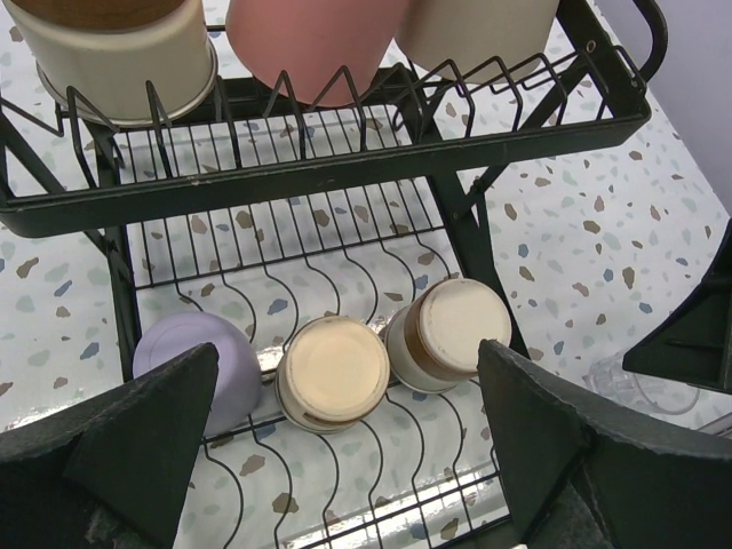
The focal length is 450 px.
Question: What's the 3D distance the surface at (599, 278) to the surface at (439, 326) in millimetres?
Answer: 267 mm

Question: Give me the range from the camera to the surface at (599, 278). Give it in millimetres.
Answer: 471 mm

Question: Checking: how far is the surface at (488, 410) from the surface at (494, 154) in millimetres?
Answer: 105 mm

